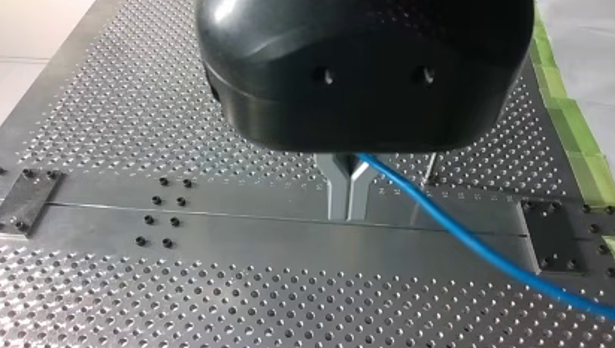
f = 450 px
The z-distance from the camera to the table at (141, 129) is 64.5 centimetres.
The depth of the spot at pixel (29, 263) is 49.9 centimetres.
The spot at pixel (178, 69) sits 74.0 centimetres from the camera.
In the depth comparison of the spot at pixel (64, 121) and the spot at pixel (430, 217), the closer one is the spot at pixel (430, 217).
